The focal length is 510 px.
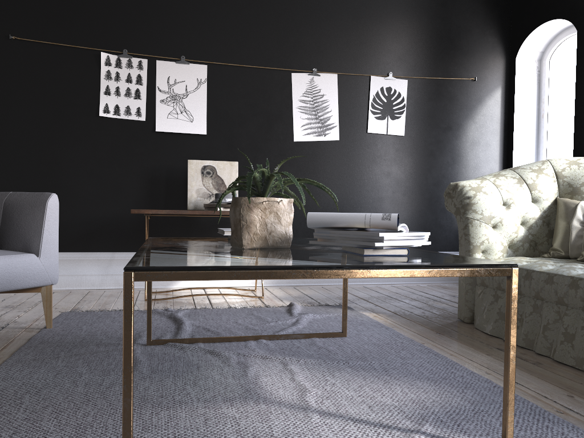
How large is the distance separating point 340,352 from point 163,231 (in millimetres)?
2606

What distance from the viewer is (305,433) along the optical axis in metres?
1.60

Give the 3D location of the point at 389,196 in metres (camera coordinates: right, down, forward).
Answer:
(0.99, -0.33, 5.17)

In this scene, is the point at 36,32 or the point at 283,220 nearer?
the point at 283,220

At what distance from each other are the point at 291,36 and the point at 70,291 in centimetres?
311

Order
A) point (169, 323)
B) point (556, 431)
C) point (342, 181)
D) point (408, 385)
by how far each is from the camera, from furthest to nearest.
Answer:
1. point (342, 181)
2. point (169, 323)
3. point (408, 385)
4. point (556, 431)

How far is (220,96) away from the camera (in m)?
4.73

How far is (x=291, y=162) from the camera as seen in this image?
4.91 meters

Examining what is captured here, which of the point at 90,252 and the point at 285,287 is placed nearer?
the point at 90,252

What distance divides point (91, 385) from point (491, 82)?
4997mm

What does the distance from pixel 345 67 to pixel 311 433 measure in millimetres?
4108

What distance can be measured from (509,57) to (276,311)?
12.9 ft

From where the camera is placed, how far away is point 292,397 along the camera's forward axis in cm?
191

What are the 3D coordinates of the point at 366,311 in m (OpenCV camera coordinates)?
(0.54, 0.60, 3.66)

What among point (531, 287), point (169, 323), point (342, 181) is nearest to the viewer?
point (531, 287)

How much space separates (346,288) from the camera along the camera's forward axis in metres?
2.86

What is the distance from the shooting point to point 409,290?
4745 millimetres

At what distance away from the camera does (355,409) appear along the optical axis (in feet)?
5.92

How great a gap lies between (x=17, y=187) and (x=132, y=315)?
3.75 metres

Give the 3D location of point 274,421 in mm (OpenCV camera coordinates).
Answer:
(-58, 642, 1689)

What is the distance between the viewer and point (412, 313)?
143 inches

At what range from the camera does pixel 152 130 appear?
15.1ft
